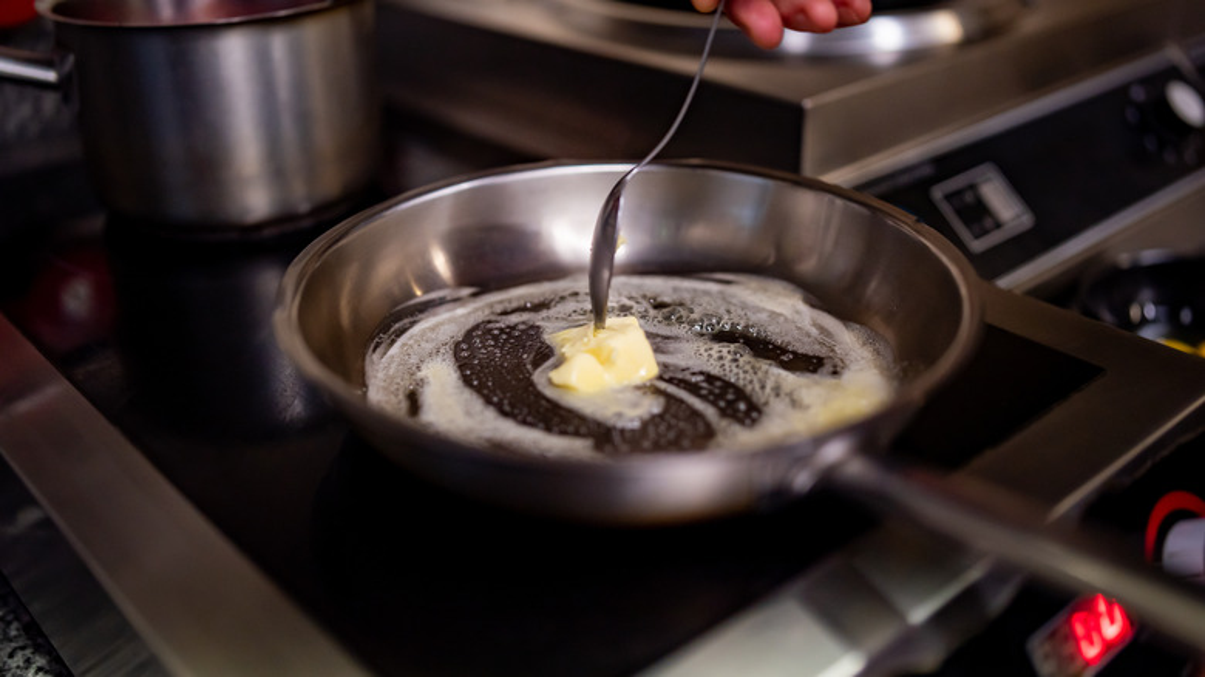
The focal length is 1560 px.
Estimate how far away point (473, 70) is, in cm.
82.3
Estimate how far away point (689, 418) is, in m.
0.556
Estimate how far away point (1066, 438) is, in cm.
55.5
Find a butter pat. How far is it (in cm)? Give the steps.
Pixel: (603, 356)
Opposite edges: (549, 374), (651, 350)
Size in the image = √((651 - 549)² + (374 - 350)²) = 105 px
Actual size ≈ 3.8 cm
Depth = focal length · actual size / size in the image = 1560 · 3.8 / 105 = 56.5 cm
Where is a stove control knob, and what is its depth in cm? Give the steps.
Pixel: (1168, 119)
Opposite edges: (1143, 84), (1198, 163)
Size in the image = √((1198 - 1143)² + (163 - 84)²) = 96 px
Actual size ≈ 5.1 cm
Depth = focal length · actual size / size in the image = 1560 · 5.1 / 96 = 82.9 cm
